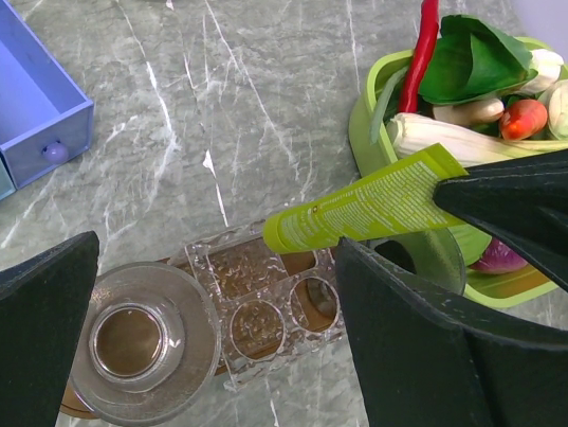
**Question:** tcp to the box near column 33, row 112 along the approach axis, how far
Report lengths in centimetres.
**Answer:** about 20.9 cm

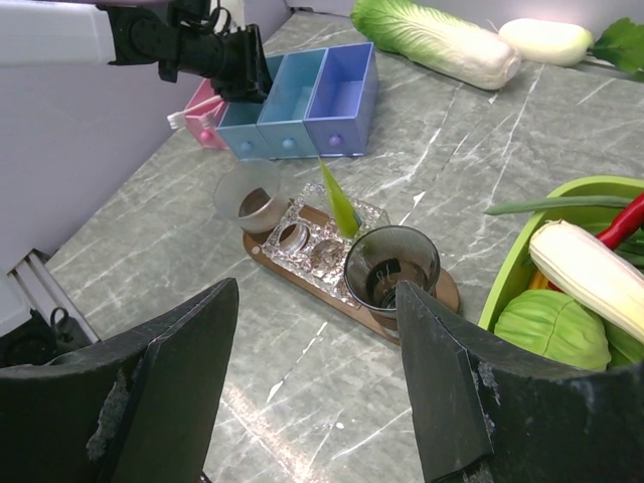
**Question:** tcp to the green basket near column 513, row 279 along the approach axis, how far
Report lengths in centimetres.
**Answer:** about 13.0 cm

